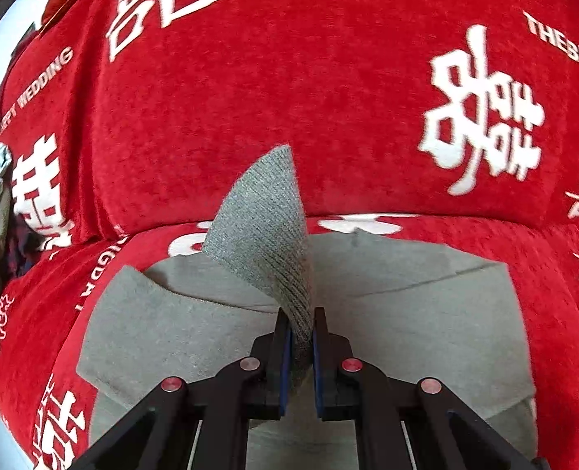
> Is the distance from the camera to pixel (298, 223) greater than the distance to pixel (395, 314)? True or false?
false
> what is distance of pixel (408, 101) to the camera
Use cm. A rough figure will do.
~21 centimetres
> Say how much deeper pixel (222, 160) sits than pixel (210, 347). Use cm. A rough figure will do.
~7 centimetres
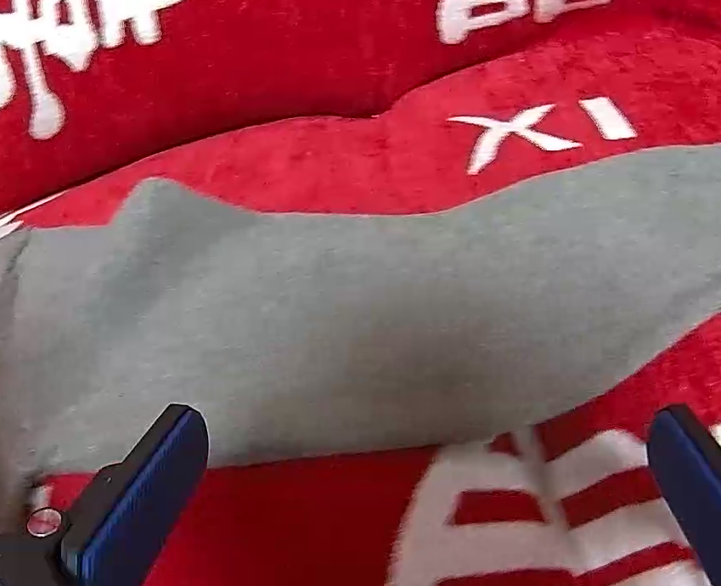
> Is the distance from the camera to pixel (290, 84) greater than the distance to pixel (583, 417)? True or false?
true
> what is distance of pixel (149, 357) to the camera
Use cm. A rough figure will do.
~20 centimetres
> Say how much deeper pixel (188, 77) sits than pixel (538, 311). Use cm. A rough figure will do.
~12 centimetres
